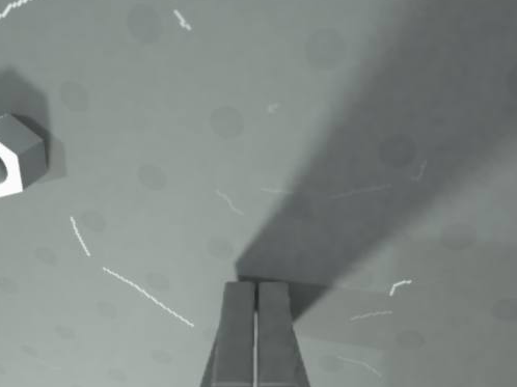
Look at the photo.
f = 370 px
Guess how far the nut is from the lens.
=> 9.5 centimeters
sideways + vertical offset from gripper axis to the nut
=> 6.3 centimeters left / 5.5 centimeters up
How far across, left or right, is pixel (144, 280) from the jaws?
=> 3.7 centimeters left
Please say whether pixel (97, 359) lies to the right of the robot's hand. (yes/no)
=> no
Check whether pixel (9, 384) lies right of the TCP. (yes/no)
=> no
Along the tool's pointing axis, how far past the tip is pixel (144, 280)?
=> 1.0 centimeters
